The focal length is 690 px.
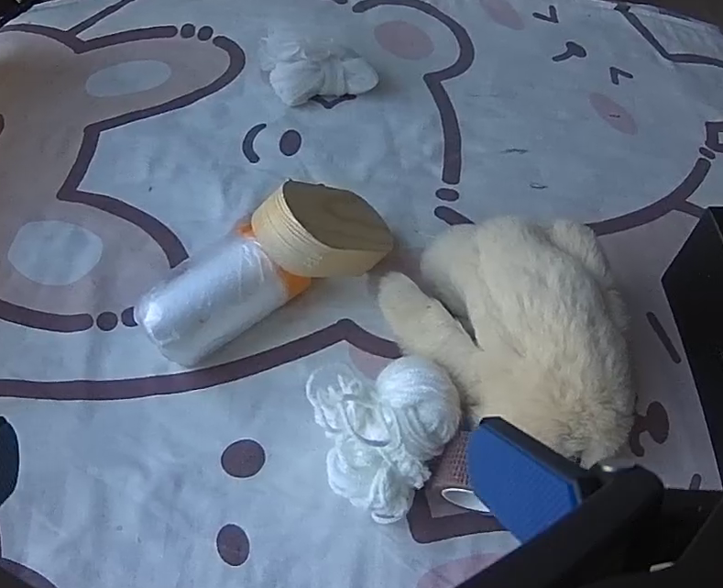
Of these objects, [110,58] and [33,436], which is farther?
[110,58]

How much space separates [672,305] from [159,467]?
1.016 ft

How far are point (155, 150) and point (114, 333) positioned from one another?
141 millimetres

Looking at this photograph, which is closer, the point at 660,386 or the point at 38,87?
the point at 660,386

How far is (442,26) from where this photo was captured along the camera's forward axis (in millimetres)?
531

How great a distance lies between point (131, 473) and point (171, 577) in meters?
0.056

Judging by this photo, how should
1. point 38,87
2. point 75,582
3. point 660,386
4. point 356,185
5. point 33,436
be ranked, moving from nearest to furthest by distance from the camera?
point 75,582 → point 33,436 → point 660,386 → point 356,185 → point 38,87

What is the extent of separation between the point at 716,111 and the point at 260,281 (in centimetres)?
42.4

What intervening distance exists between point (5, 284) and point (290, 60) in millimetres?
239

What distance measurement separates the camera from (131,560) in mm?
291

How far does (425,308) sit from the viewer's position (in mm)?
331

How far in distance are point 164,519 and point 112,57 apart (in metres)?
0.363

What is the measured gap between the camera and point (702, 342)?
362 mm

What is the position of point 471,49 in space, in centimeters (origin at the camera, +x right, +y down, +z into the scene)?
(9.3, -19.3, 52.1)

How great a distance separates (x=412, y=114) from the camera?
0.472m

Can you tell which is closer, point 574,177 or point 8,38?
point 574,177

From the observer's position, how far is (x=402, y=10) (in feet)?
1.755

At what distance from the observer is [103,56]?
491mm

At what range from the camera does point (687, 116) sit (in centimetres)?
50.6

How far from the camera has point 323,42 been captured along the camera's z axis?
44.8cm

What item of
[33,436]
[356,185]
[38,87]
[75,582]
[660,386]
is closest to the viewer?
[75,582]

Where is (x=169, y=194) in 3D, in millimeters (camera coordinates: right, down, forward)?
(-119, -62, 413)

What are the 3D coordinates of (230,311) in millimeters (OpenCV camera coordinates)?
(-65, 9, 339)
